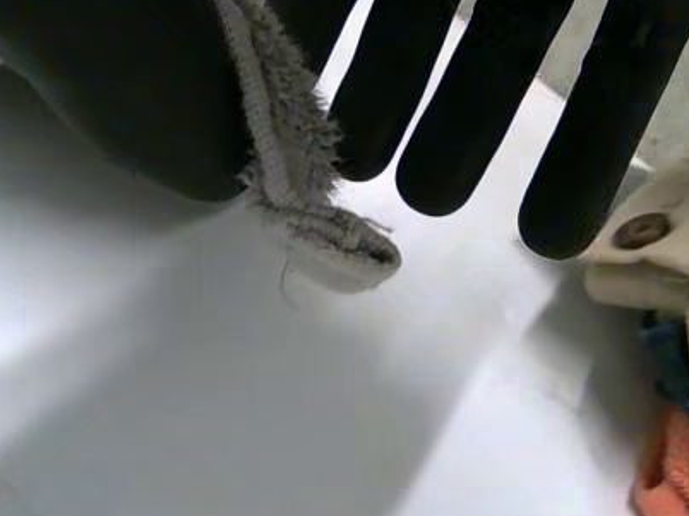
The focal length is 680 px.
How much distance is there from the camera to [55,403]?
14.7 centimetres

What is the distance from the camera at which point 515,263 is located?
0.29m

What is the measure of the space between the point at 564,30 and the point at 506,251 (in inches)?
13.11

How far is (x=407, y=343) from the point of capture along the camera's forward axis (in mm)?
219

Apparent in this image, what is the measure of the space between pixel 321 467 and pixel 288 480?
0.01 metres

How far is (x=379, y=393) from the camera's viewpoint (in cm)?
19.8

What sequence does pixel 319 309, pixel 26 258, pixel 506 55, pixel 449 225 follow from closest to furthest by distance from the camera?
pixel 506 55 → pixel 26 258 → pixel 319 309 → pixel 449 225

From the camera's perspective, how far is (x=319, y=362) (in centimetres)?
19.3

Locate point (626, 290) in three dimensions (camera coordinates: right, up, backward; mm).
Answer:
(90, -10, -215)

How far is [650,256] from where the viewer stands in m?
0.20

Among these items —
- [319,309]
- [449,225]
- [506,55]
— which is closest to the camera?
[506,55]

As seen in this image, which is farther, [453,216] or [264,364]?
[453,216]

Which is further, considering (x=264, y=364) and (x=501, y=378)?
(x=501, y=378)

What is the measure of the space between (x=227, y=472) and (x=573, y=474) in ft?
0.39

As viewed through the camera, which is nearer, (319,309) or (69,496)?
(69,496)

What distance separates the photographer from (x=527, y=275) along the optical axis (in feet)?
0.93

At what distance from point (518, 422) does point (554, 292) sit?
0.08 m

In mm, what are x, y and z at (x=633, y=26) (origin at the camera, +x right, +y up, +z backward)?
(50, 40, -114)

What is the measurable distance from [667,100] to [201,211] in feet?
1.53

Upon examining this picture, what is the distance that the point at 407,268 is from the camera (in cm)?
24.7

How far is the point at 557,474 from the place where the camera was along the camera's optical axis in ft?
0.70

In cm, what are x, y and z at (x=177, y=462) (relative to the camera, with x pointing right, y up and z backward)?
(-3.8, -4.6, -15.4)

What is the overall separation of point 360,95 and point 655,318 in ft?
0.47
